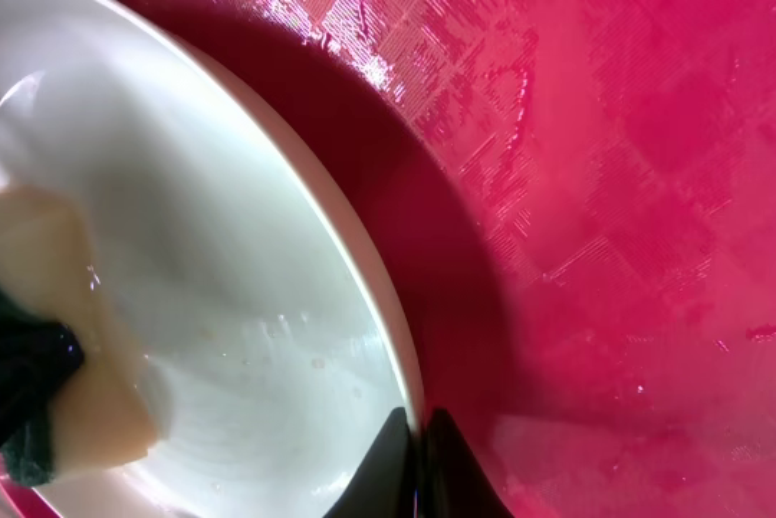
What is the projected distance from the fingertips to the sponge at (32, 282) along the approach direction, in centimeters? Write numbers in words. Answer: Five centimetres
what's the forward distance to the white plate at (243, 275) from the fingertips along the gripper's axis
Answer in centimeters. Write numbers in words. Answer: Three centimetres
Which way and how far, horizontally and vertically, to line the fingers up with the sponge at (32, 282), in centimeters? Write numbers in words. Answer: Left eleven centimetres, up one centimetre
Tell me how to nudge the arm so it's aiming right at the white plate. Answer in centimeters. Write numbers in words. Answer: Left four centimetres, up two centimetres
